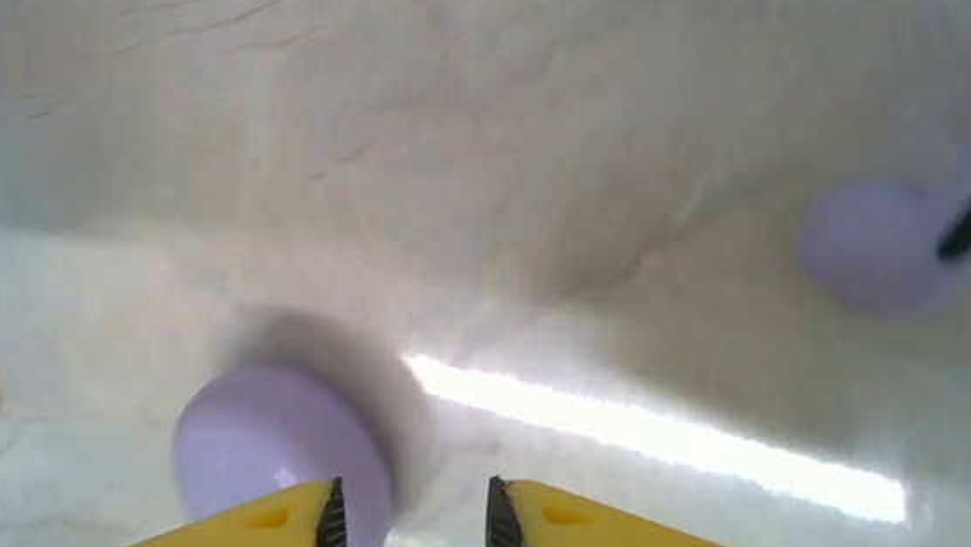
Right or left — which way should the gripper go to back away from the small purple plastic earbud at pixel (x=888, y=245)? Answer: left
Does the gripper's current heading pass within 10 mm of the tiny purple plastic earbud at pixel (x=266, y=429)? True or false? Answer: false
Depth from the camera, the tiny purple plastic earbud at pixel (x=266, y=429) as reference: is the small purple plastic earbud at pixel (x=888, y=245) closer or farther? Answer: closer
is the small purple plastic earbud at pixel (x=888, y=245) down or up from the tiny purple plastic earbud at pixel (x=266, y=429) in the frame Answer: up
